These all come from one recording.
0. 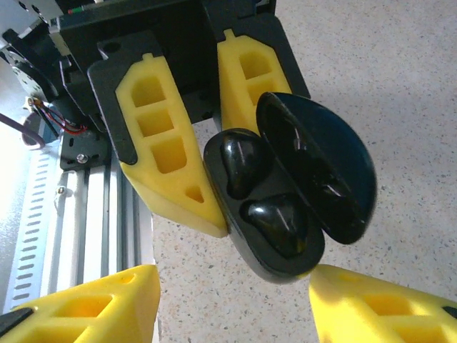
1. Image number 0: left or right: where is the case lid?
right
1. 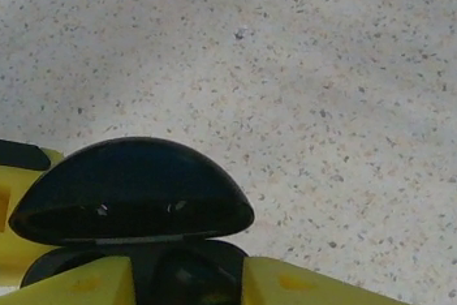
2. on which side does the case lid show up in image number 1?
left
